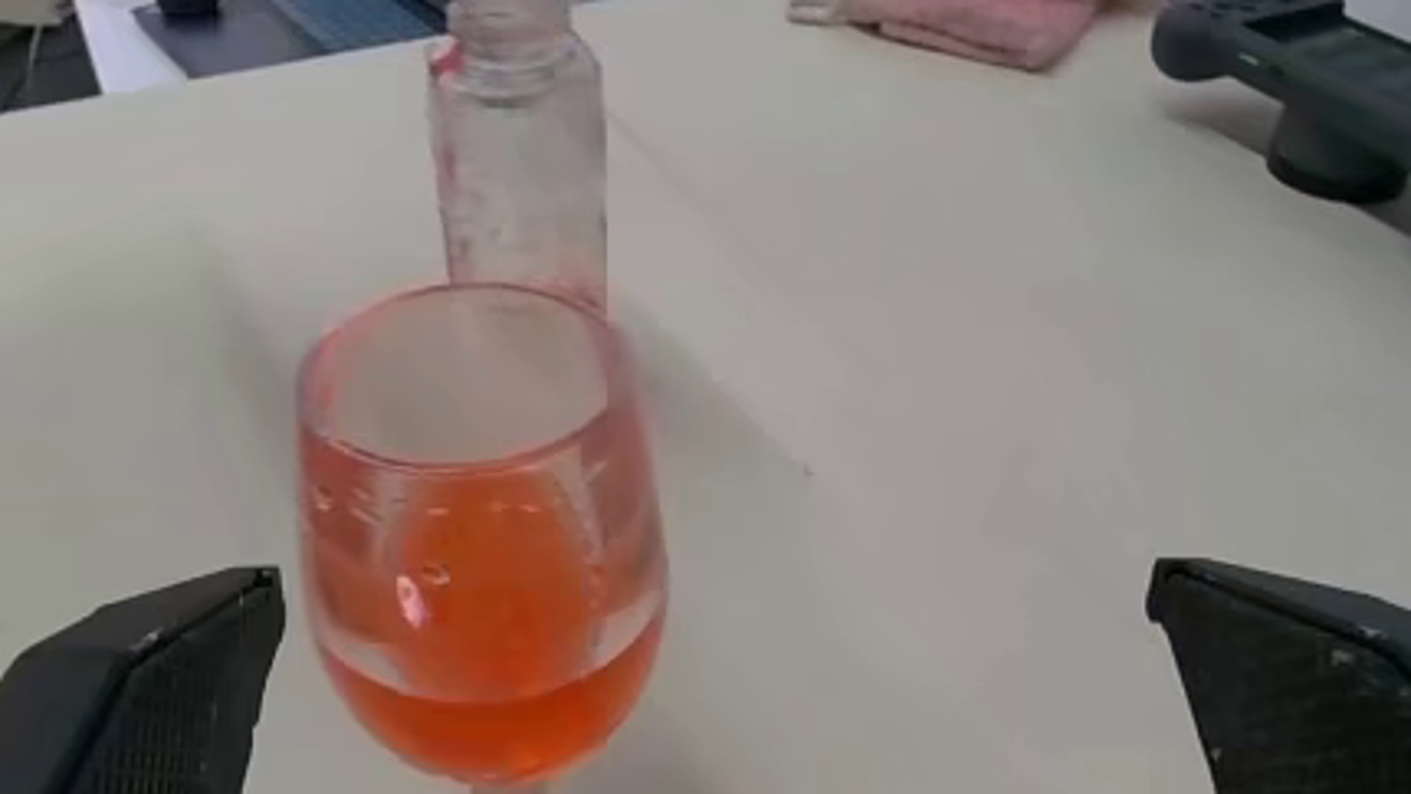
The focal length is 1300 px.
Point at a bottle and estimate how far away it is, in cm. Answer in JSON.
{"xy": [516, 77], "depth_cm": 38.8}
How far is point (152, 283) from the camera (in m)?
0.55
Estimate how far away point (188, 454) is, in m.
0.46
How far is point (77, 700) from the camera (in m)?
0.07
